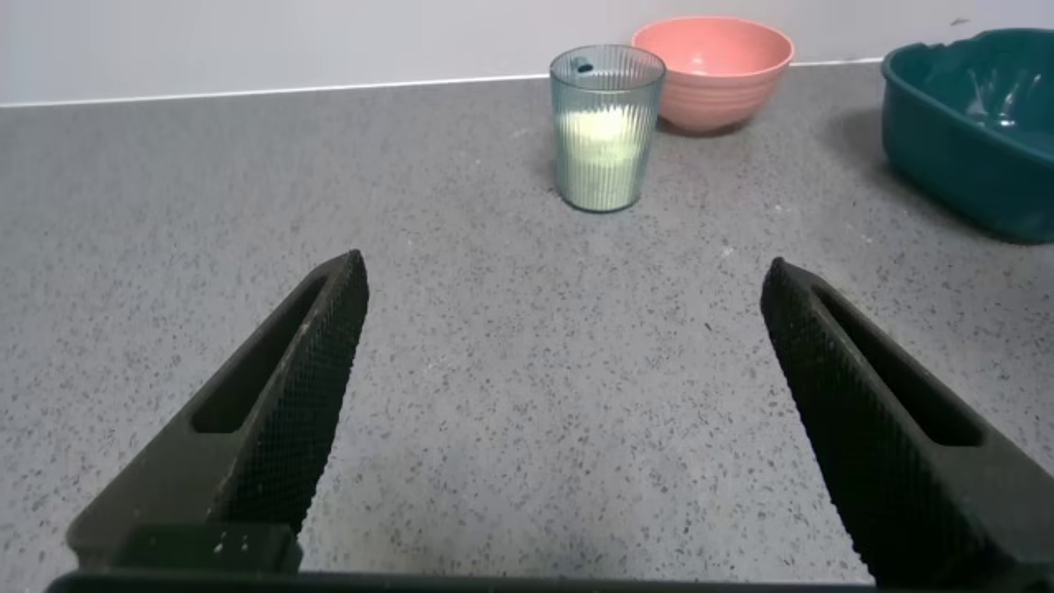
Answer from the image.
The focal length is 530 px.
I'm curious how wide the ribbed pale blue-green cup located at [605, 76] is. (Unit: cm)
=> roughly 7.1 centimetres
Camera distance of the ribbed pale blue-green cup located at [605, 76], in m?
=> 0.420 metres, roughly.
